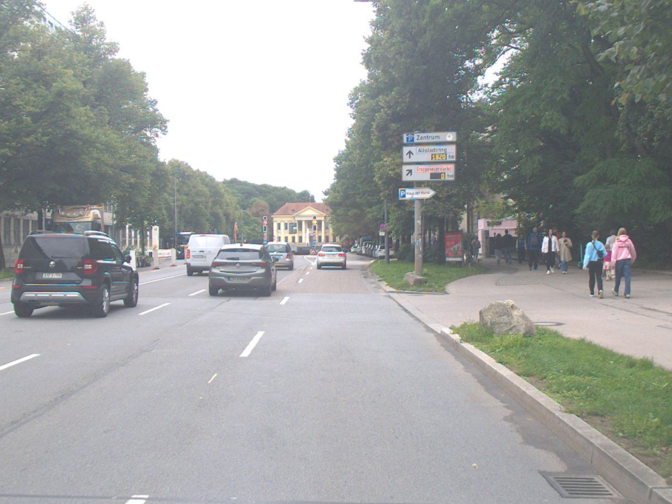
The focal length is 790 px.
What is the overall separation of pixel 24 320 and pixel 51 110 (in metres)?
28.1

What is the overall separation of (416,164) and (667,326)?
518 inches

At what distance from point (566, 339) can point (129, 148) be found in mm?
49226

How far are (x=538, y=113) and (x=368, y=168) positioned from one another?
14444mm

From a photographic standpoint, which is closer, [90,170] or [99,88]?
[90,170]

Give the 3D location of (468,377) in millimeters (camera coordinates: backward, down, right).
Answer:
(-9110, 1373, 1519)

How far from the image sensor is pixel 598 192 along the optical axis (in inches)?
1155

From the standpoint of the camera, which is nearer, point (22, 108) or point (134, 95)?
point (22, 108)

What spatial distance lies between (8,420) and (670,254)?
28.6 metres

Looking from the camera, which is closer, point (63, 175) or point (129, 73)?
point (63, 175)

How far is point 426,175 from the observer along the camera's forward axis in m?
25.6

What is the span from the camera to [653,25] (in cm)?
521

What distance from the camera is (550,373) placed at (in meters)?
8.38

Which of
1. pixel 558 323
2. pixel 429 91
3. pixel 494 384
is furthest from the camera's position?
pixel 429 91

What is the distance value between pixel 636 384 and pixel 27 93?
39874 mm

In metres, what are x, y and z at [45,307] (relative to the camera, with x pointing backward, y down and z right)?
(-14.82, 0.99, -5.40)

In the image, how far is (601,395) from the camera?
281 inches

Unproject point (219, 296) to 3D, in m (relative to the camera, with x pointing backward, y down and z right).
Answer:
(-23.92, 1.27, -3.50)

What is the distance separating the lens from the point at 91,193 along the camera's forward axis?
163 feet

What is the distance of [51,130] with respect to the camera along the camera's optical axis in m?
47.9

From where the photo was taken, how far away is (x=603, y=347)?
10263 mm

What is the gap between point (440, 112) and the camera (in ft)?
116

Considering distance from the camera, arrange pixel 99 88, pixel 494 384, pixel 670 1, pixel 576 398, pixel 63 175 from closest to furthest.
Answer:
1. pixel 670 1
2. pixel 576 398
3. pixel 494 384
4. pixel 63 175
5. pixel 99 88
